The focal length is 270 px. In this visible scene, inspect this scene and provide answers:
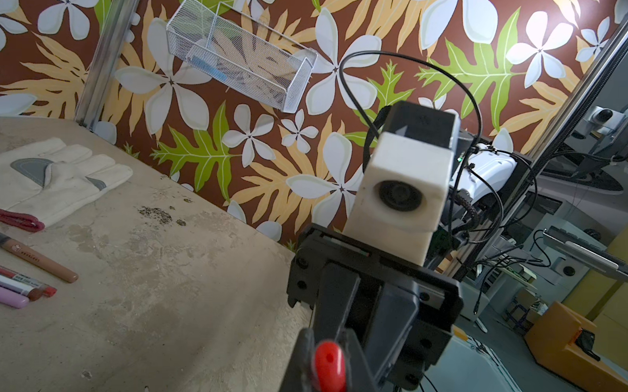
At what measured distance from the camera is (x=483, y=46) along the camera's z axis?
597 mm

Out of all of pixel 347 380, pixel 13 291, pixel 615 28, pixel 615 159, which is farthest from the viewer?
pixel 615 28

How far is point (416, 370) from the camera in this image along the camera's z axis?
0.15 metres

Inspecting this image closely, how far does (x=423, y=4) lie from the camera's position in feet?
1.94

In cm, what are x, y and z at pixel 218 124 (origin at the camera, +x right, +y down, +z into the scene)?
(-24.4, -17.4, 70.1)

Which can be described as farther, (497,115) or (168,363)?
(497,115)

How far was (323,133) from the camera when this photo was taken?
675 mm

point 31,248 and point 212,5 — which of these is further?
point 212,5

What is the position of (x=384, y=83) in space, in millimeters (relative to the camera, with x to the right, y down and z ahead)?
(171, -253, 635)

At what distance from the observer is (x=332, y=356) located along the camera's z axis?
0.07 metres

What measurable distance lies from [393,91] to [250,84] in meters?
0.33

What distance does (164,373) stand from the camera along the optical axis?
0.963ft

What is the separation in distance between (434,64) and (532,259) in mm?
540

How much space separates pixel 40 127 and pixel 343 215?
2.217 feet

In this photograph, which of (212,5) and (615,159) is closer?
(615,159)

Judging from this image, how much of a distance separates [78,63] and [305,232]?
77.6 centimetres

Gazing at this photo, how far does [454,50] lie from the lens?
0.60m

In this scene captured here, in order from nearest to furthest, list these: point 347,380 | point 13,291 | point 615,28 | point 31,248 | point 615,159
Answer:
point 347,380
point 13,291
point 31,248
point 615,159
point 615,28

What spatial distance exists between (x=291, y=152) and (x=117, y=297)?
45.9 cm

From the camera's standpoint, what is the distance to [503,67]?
0.60 metres

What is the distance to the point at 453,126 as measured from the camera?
0.11 meters

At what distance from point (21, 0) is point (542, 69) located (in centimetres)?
105.1

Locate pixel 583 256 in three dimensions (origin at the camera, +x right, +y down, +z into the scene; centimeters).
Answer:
(58.9, 12.3, 55.4)
